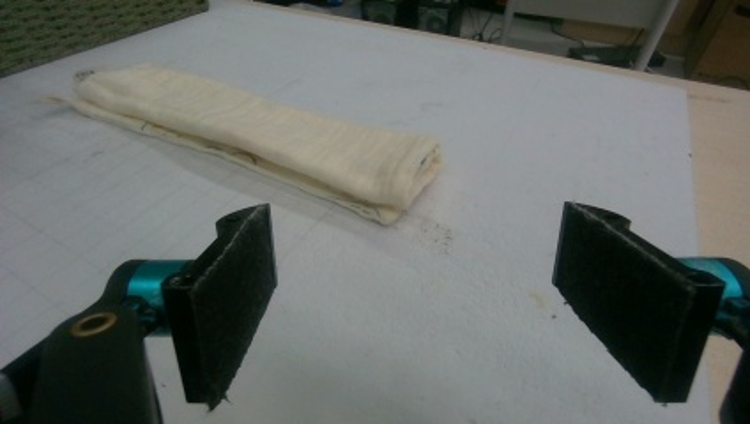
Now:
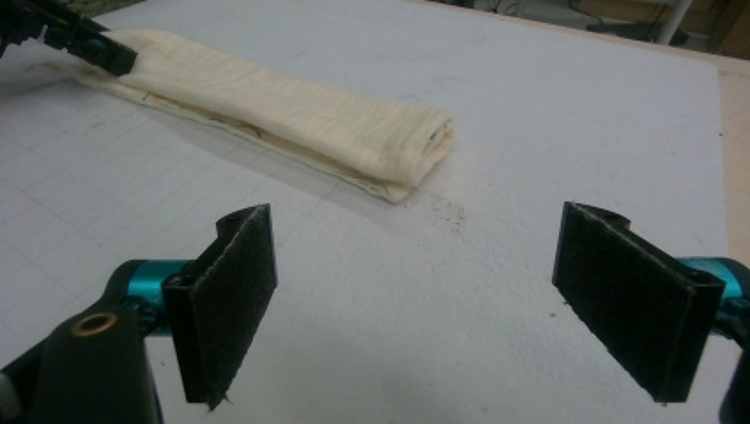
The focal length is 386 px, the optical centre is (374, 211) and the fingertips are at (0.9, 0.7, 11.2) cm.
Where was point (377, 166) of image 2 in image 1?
[372, 191]
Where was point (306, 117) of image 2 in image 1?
[302, 145]
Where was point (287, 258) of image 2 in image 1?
[283, 280]
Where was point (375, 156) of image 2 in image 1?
[370, 181]
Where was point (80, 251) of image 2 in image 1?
[81, 277]
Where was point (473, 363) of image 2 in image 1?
[461, 377]
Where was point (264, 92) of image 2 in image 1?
[260, 121]
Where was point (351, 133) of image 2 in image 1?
[345, 159]
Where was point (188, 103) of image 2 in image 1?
[186, 131]
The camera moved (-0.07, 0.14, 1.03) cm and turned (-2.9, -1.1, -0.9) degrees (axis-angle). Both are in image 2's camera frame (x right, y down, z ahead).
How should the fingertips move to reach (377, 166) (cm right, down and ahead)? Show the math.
Match in image 1: (372, 191)
Lens distortion: small
Without the rotation = (372, 191) rotated by (2.9, 1.1, 0.9) degrees = (380, 171)
Shift in y = 171 - 166 = 5 px, too small to triangulate
Depth ≈ 21.0 cm
Right of the camera = (x - centre x) × depth / focal length = (377 - 374) × 21.0 / 386 = 0.2 cm
Down from the camera = (y - centre y) × depth / focal length = (166 - 211) × 21.0 / 386 = -2.4 cm
From the fingertips = (right, down, depth) - fingertips = (0.2, -2.4, 21.0) - (0.9, 0.7, 11.2) = (-0.7, -3.1, 9.8) cm
Would the fingertips close on that exact spot? no
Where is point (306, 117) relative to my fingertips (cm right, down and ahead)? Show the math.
Match in image 1: (302, 145)
Lens distortion: small
Without the rotation = (302, 145) rotated by (2.9, 1.1, 0.9) degrees = (310, 124)
Shift in y = 124 - 117 = 7 px, too small to triangulate
Depth ≈ 23.6 cm
Right of the camera = (x - centre x) × depth / focal length = (306 - 374) × 23.6 / 386 = -4.2 cm
Down from the camera = (y - centre y) × depth / focal length = (117 - 211) × 23.6 / 386 = -5.7 cm
From the fingertips = (right, down, depth) - fingertips = (-4.2, -5.7, 23.6) - (0.9, 0.7, 11.2) = (-5.1, -6.4, 12.4) cm
Would the fingertips close on that exact spot? no
